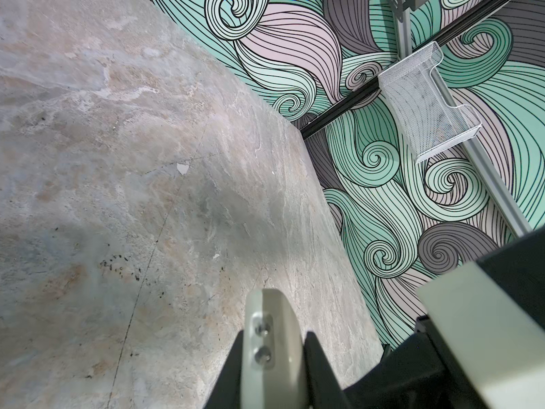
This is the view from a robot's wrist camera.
Not the pixel distance, the real one: how far is point (222, 314) from point (486, 312)?

about 23.7cm

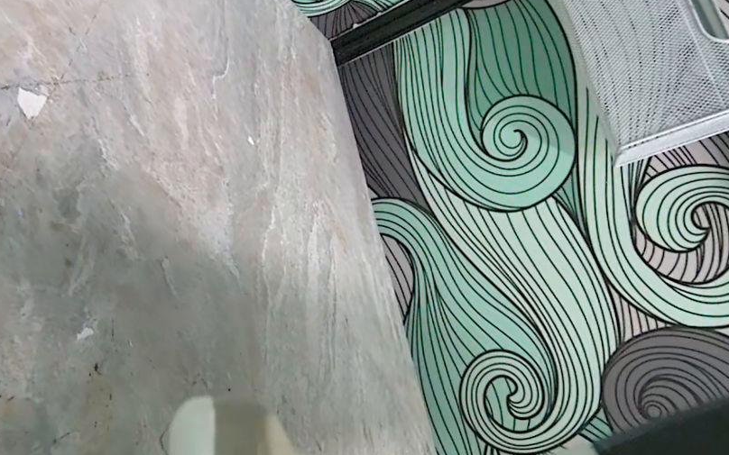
Not the pixel distance, the real one: how far is point (539, 180) from point (486, 93)?

about 13.2cm

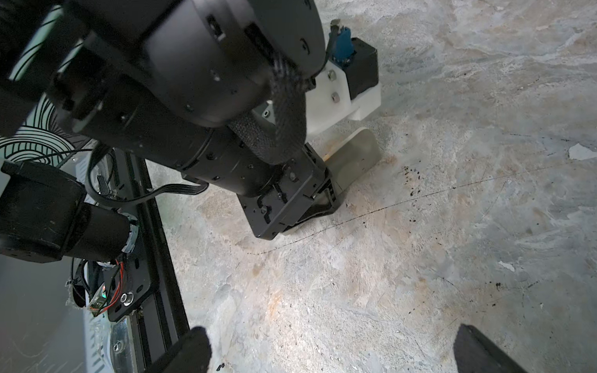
Not the pixel distance, the real one: how far is point (551, 285) from point (400, 211)?

about 12.4cm

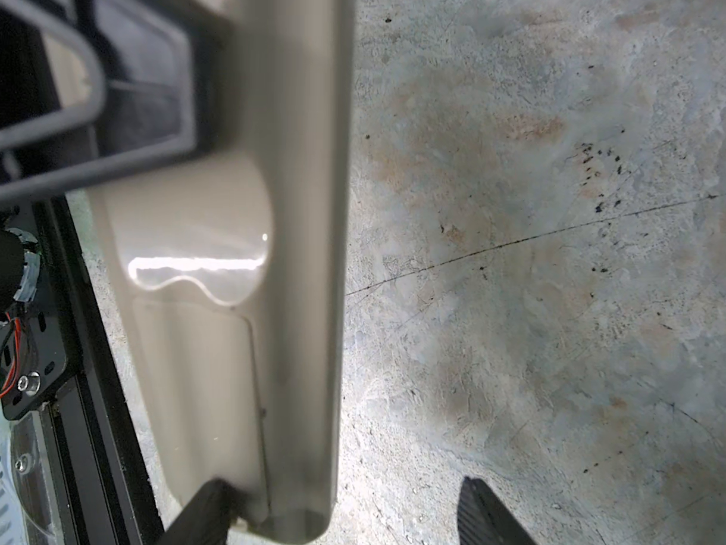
Not the pixel distance, the real one: how far is point (608, 478) from point (438, 502)?

about 6.6cm

